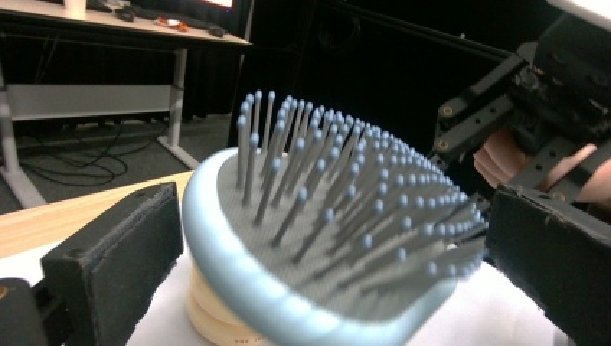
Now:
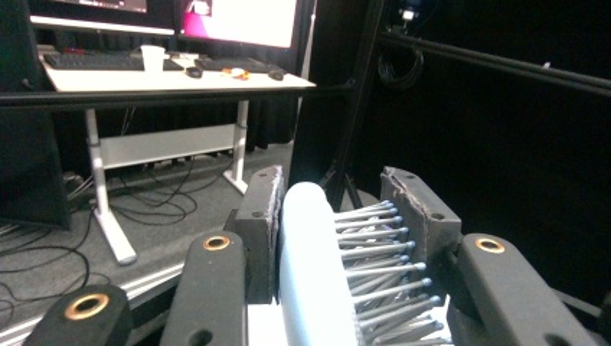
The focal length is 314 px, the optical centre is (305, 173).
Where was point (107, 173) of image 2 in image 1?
[17, 128]
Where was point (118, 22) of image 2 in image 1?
out of view
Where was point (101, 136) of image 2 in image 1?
[8, 81]
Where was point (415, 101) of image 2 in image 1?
[352, 68]
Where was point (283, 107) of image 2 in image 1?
[223, 75]
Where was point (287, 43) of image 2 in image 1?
[229, 3]
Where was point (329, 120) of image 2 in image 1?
[269, 83]
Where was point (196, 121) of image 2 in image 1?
[127, 78]
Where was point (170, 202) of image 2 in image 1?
[96, 164]
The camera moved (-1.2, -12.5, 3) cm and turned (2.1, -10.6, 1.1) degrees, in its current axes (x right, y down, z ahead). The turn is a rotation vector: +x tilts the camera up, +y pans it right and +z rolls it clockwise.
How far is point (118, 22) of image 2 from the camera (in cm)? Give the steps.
Same point in image 1: out of view, so can't triangulate
Depth ≈ 116.0 cm
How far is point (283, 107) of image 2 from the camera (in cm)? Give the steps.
Same point in image 1: (223, 75)
Lens distortion: small
With the camera's turn undone = (223, 75) rotated by (-2.1, 10.6, -1.1) degrees = (282, 91)
Shift in y = 91 − 107 = -16 px
Pixels from centre = 91 − 173 = -82 px
Depth = (focal length × move down − pixels from centre × move ahead) ÷ shift = (314 × (-12.5) − (-82) × 3) ÷ (-16) = (-3925 − (-246)) ÷ (-16) = -3679 ÷ (-16) = 229.9 cm
